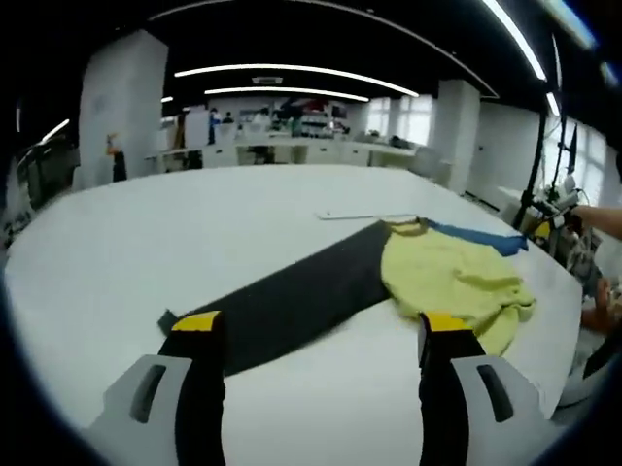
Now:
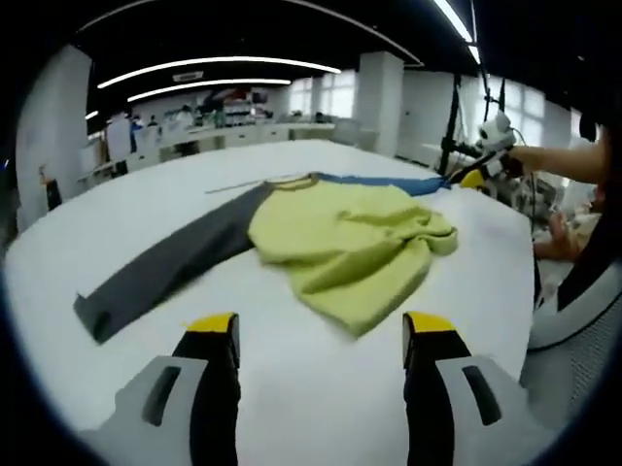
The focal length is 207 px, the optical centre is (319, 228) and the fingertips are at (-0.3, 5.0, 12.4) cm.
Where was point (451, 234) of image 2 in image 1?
[532, 304]
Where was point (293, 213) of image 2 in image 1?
[415, 263]
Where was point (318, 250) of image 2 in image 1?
[439, 307]
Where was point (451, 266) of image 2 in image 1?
[528, 332]
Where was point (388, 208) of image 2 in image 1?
[491, 272]
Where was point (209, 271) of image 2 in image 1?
[352, 317]
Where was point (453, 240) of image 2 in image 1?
[532, 309]
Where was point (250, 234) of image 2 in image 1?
[383, 280]
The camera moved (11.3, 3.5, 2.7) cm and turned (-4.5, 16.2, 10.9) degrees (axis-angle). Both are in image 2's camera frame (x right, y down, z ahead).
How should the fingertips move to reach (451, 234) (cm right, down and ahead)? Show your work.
Match in image 1: (532, 304)
Lens distortion: too large to triangulate
Depth: about 26.2 cm
Right of the camera: about 19.5 cm
Down from the camera: about 0.9 cm
Offset = (right, down, depth) - fingertips = (19.5, 0.9, 26.2) - (-0.3, 5.0, 12.4) = (19.8, -4.1, 13.8) cm
Would the fingertips close on that exact spot? no
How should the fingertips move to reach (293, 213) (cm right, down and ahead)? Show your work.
Match in image 1: (415, 263)
Lens distortion: too large to triangulate
Depth: about 31.9 cm
Right of the camera: about -4.2 cm
Down from the camera: about -2.4 cm
Offset = (right, down, depth) - fingertips = (-4.2, -2.4, 31.9) - (-0.3, 5.0, 12.4) = (-3.9, -7.4, 19.5) cm
Would the fingertips close on that exact spot? no
